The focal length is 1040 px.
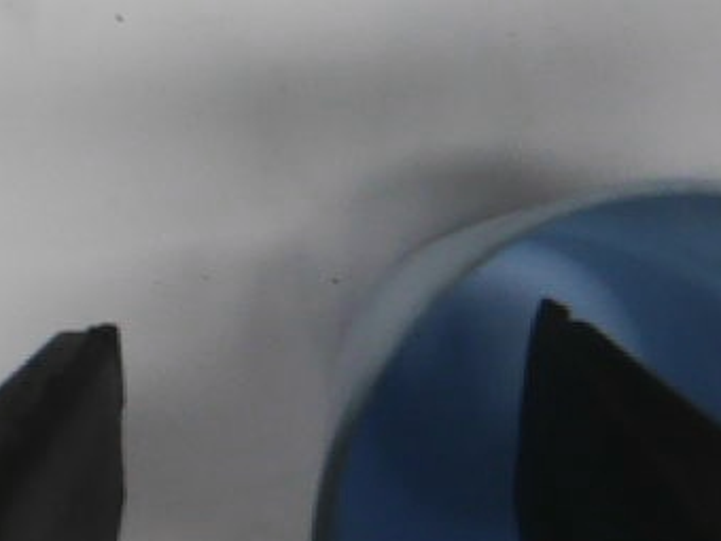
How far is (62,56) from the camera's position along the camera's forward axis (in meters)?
0.174

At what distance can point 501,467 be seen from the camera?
18.6 centimetres

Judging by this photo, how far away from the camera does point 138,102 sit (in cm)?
17.6

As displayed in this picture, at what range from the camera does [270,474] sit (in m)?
0.184

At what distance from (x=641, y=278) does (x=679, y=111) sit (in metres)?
0.031

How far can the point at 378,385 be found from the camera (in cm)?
18.2

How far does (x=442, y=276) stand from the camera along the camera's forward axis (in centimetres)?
18.1

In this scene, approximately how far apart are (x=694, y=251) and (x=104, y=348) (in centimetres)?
11.0

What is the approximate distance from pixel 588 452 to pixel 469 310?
7.8 cm

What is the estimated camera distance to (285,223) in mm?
181

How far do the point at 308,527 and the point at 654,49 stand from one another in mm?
104

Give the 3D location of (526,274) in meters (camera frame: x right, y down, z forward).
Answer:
(0.029, 0.001, 0.184)

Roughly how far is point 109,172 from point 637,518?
112 mm

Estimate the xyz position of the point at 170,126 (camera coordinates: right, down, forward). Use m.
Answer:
(-0.033, -0.025, 0.177)

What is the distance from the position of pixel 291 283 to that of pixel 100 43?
5.3 cm

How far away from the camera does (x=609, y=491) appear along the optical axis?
102 millimetres

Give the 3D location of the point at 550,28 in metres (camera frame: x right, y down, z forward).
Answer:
(0.034, -0.043, 0.183)

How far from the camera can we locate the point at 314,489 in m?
0.186
